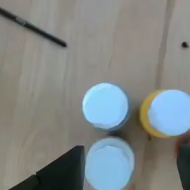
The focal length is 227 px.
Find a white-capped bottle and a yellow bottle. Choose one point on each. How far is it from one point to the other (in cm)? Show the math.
White-capped bottle: at (110, 165), depth ≈ 12.9 cm
Yellow bottle: at (167, 114), depth ≈ 12.9 cm
Offset across the image ≈ 4.4 cm
Depth offset = 12.9 - 12.9 = 0.0 cm
Distance = sqrt(offset across the image^2 + depth offset^2) = sqrt(4.4^2 + 0.0^2) = 4.4 cm
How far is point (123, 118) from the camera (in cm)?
13.2
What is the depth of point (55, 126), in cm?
23.2
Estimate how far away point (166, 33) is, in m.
0.23
